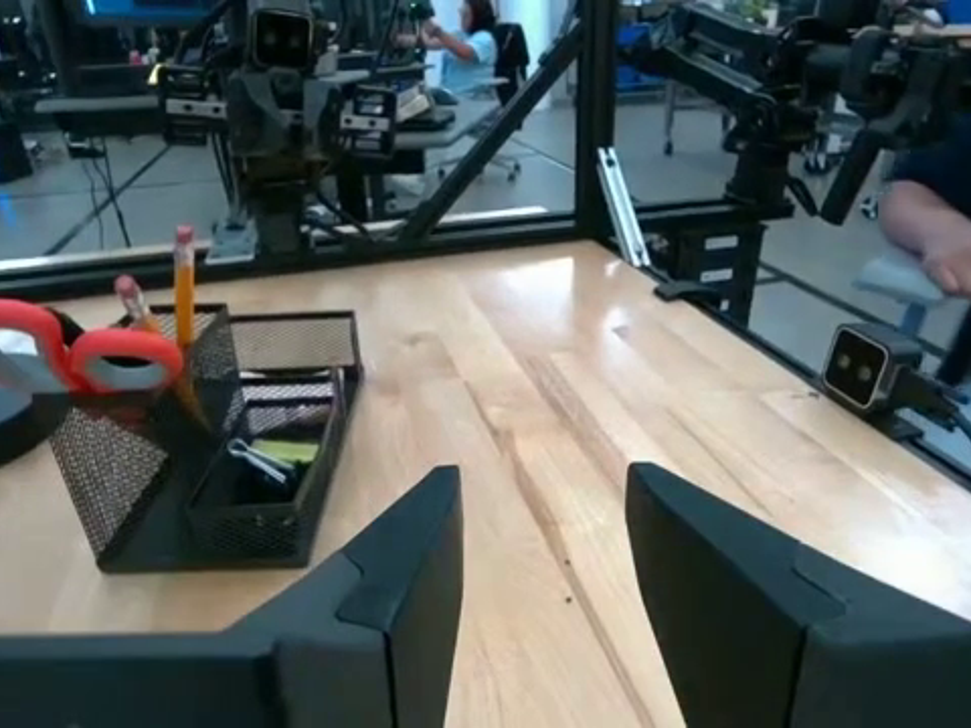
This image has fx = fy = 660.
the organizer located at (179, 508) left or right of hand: Left
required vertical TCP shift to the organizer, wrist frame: 4.6 inches down
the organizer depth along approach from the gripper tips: 7.1 inches
